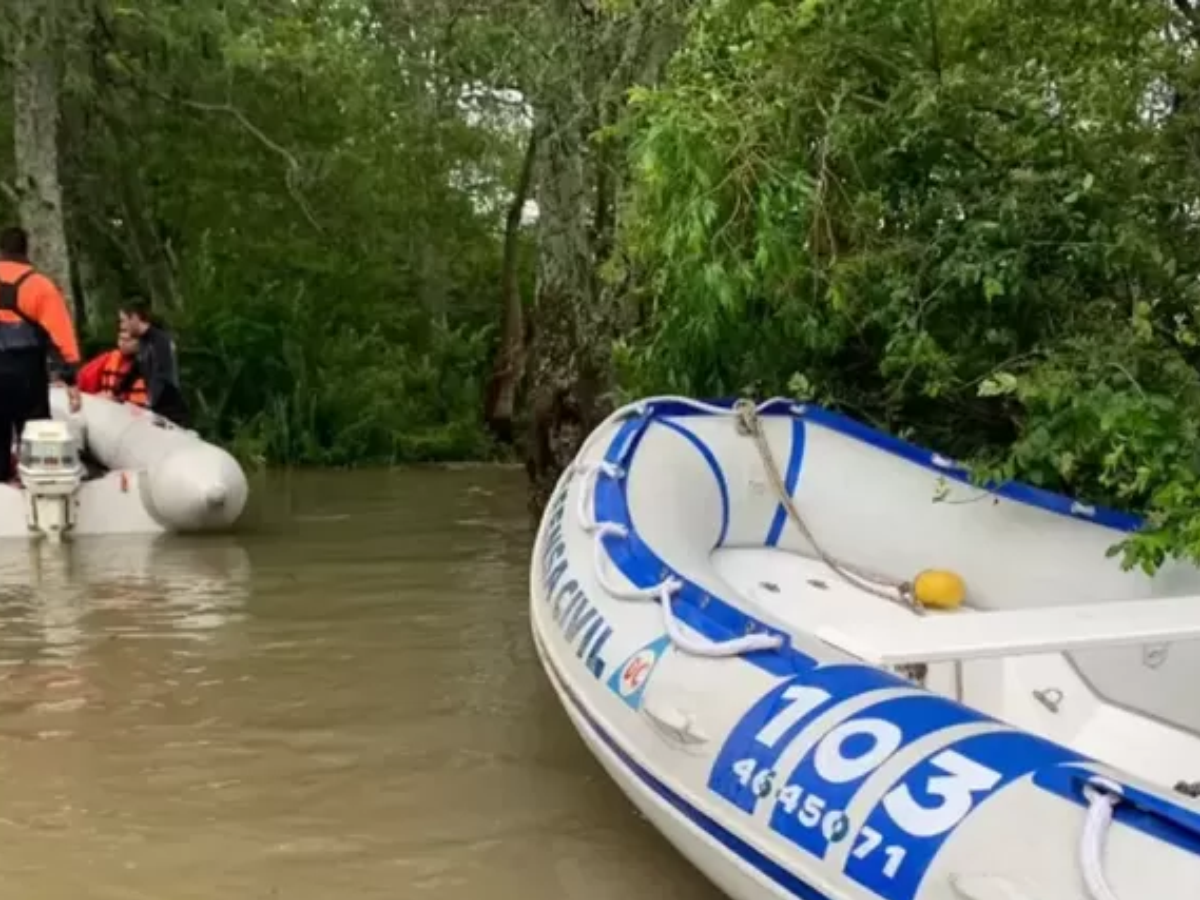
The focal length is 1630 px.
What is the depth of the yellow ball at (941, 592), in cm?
466.8
